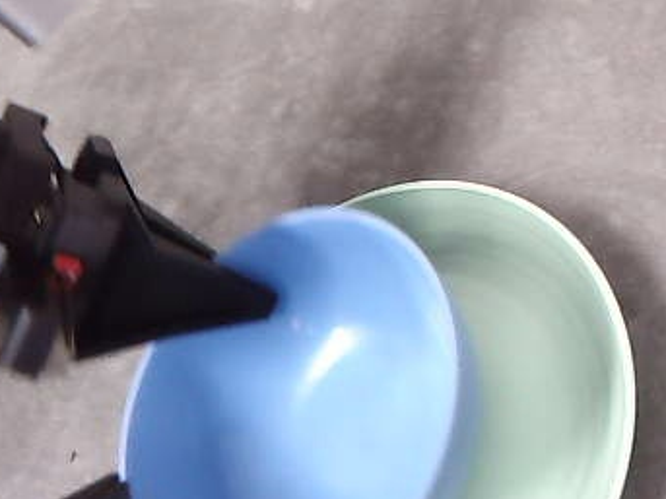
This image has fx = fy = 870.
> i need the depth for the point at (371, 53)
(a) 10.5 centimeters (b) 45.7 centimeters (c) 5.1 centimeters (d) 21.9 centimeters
(b)
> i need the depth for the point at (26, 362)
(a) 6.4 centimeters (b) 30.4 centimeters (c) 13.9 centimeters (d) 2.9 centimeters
(b)
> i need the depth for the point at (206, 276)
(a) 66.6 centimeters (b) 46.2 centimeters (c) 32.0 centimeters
(c)
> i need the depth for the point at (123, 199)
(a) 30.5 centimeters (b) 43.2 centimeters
(a)
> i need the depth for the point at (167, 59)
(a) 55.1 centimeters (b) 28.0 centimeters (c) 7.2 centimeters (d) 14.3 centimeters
(a)
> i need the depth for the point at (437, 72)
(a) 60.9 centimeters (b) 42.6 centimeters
(b)
